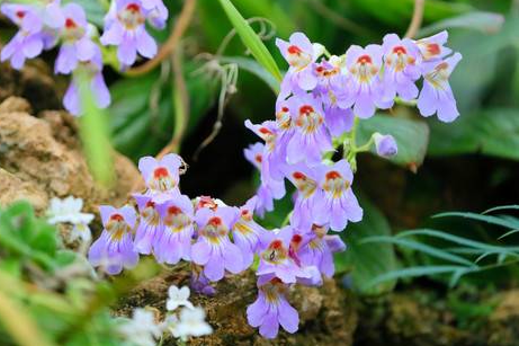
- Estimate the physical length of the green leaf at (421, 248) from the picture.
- 4.6 cm
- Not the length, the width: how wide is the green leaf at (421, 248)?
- 0.3 cm
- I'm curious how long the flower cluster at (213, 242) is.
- 9.8 cm
